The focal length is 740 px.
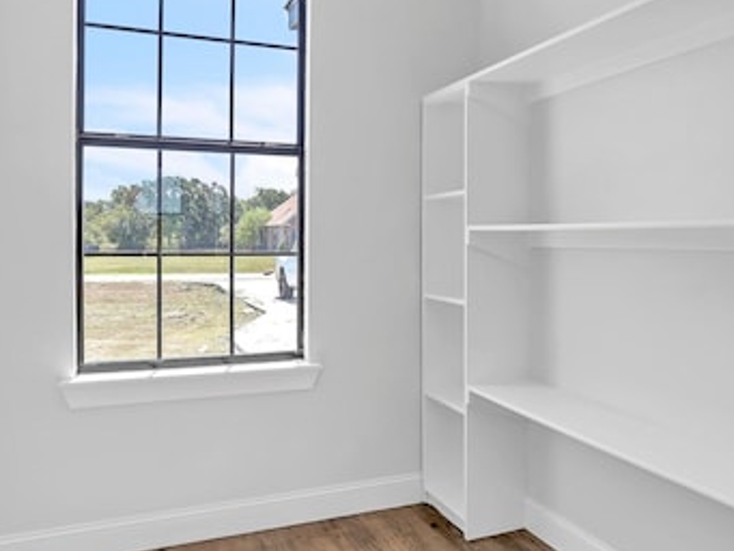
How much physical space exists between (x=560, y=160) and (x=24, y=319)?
1.98 m

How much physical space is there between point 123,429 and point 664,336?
6.56 ft

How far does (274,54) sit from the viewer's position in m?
3.14

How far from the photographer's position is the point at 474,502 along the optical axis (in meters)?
2.83

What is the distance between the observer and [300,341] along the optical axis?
127 inches

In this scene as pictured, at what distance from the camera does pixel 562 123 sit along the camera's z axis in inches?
100

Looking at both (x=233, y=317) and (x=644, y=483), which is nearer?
(x=644, y=483)

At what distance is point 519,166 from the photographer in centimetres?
276

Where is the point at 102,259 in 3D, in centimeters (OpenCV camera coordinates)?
(-97, -7, 295)

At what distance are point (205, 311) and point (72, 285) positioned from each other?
49cm

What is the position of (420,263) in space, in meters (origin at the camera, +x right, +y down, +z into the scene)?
(0.25, -0.05, 3.27)

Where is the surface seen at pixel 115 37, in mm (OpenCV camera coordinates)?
(-941, -913, 2947)

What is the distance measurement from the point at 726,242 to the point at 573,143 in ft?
2.63

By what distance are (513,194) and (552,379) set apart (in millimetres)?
715

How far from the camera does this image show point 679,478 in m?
1.67

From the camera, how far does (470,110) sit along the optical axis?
2.69 meters

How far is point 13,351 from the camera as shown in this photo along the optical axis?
111 inches

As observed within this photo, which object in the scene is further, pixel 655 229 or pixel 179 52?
pixel 179 52

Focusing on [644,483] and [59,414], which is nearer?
[644,483]

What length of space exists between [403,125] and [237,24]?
2.59 feet

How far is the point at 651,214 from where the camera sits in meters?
2.13
